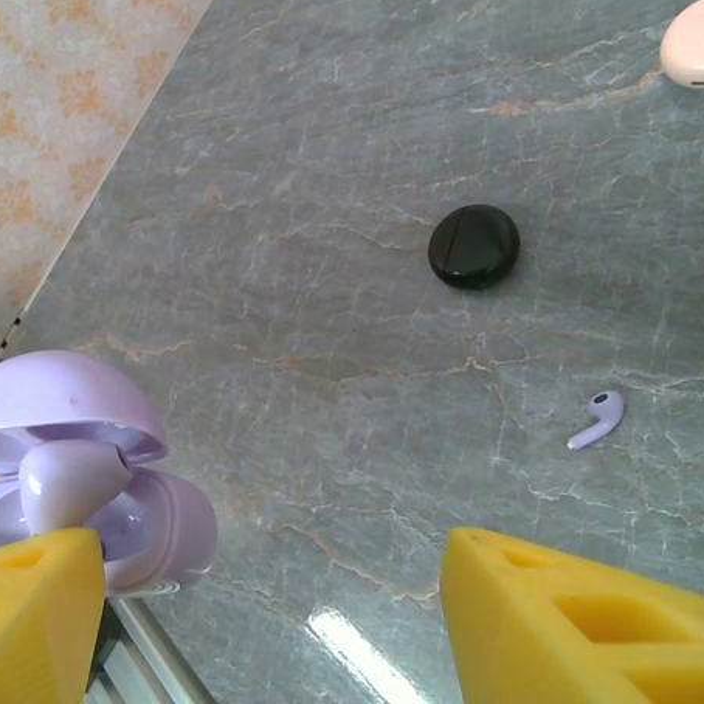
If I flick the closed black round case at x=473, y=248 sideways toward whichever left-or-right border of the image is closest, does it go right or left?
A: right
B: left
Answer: A
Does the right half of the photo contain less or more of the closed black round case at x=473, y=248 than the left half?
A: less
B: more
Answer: B
